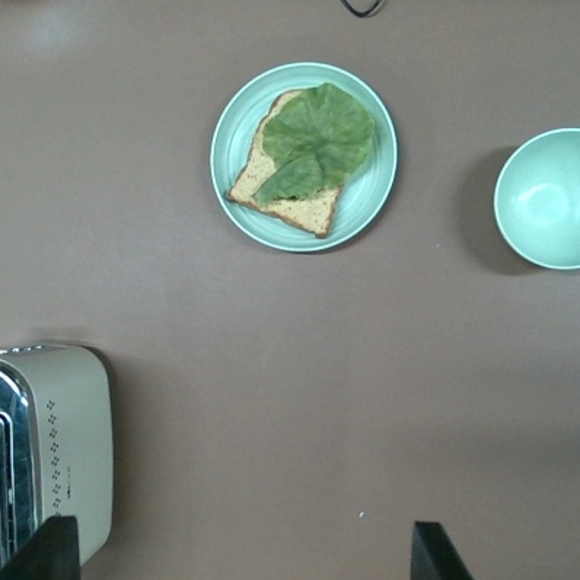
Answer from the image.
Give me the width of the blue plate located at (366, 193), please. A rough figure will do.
Approx. 20 centimetres

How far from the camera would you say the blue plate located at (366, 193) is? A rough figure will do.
Approx. 61 centimetres

